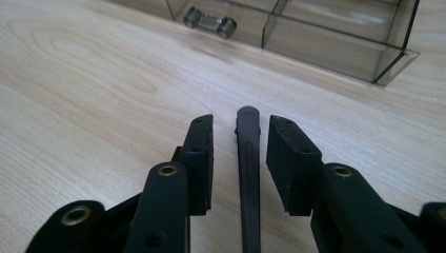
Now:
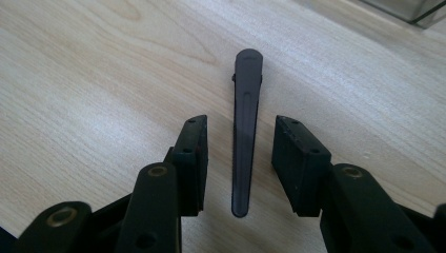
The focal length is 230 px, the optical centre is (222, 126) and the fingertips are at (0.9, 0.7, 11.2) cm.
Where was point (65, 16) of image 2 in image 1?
[94, 92]
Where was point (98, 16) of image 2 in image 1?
[121, 91]
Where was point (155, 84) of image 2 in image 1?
[166, 141]
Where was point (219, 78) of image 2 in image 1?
[223, 134]
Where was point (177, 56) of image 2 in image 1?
[186, 118]
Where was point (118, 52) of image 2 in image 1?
[136, 117]
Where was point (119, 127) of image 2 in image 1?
[132, 181]
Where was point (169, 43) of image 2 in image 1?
[180, 108]
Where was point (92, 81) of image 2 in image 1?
[110, 142]
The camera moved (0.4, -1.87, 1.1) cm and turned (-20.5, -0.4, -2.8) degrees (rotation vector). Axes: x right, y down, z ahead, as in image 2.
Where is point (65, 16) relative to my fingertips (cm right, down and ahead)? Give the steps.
In image 1: (94, 92)
Lens distortion: small
Without the rotation = (94, 92) rotated by (20.5, 0.4, 2.8) degrees = (83, -8)
Disparity in y = -8 - 16 = -24 px
Pixels from centre = -8 - 126 = -134 px
Depth = (focal length · move down - pixels from centre · move ahead) / disparity = (230 · (-1.87) - (-134) · 1.1) / (-24) = (-430.1 - (-147.4)) / (-24) = -282.7 / (-24) = 11.8 cm
Right of the camera ≈ -8.2 cm
Down from the camera ≈ -5.7 cm
Offset = (right, down, depth) - fingertips = (-8.2, -5.7, 11.8) - (0.9, 0.7, 11.2) = (-9.1, -6.4, 0.6) cm
Is that point where the fingertips would close? no
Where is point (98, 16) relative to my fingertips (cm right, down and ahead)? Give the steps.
In image 1: (121, 91)
Lens distortion: small
Without the rotation = (121, 91) rotated by (20.5, 0.4, 2.8) degrees = (114, -8)
Disparity in y = -8 - 16 = -24 px
Pixels from centre = -8 - 126 = -134 px
Depth = (focal length · move down - pixels from centre · move ahead) / disparity = (230 · (-1.87) - (-134) · 1.1) / (-24) = (-430.1 - (-147.4)) / (-24) = -282.7 / (-24) = 11.8 cm
Right of the camera = (x - centre x) · depth / focal length = (98 - 222) · 11.8 / 230 = -6.4 cm
Down from the camera = (y - centre y) · depth / focal length = (16 - 126) · 11.8 / 230 = -5.6 cm
Offset = (right, down, depth) - fingertips = (-6.4, -5.6, 11.8) - (0.9, 0.7, 11.2) = (-7.3, -6.3, 0.6) cm
Is that point where the fingertips would close? no
